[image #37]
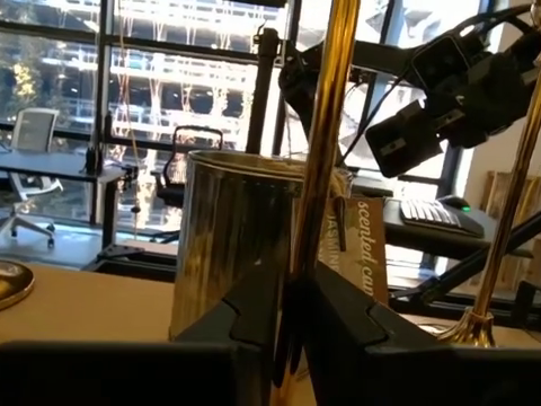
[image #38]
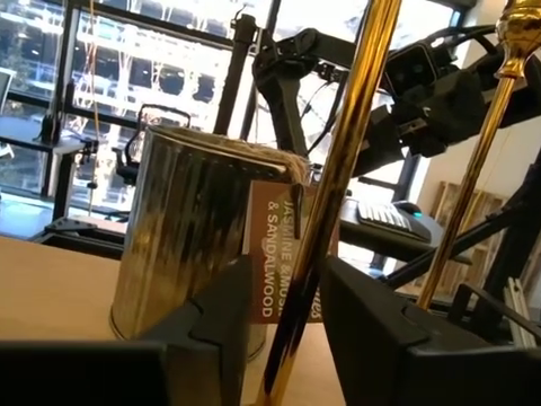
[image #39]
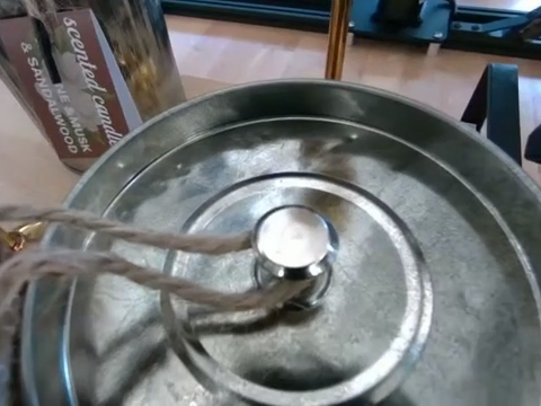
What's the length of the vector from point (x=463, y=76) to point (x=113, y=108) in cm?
44.5
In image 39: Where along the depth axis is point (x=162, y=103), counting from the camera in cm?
16.4
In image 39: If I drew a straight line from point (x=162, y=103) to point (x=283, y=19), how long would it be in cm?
42.3
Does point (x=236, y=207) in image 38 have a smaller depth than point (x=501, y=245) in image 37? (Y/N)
Y
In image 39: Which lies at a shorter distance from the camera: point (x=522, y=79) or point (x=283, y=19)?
point (x=522, y=79)
